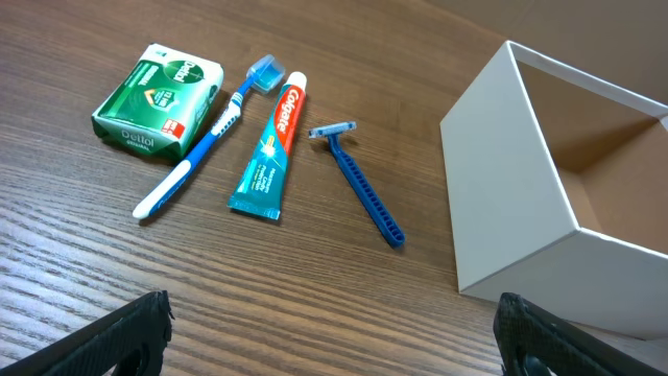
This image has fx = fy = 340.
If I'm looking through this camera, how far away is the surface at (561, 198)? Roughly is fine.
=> approximately 185 mm
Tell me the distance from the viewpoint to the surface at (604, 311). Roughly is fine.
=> approximately 247 mm
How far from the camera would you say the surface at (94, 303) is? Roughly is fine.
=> approximately 173 mm
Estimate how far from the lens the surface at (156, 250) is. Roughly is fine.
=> approximately 197 mm
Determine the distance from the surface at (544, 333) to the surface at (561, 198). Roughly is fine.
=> approximately 139 mm
